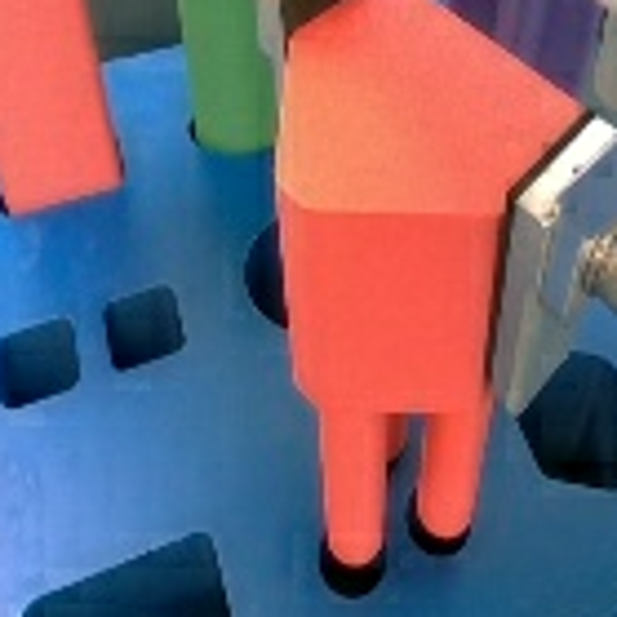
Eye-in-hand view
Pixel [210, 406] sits 21.6 cm from the camera.
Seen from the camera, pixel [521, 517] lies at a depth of 19.3 cm.
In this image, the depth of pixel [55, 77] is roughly 23.6 cm.
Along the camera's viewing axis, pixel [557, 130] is 11.6 cm out.
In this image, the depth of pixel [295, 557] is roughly 18.9 cm.
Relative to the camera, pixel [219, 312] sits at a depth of 23.5 cm.
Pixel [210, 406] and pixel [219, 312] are 2.9 cm apart.
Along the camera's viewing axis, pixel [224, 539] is 19.3 cm out.
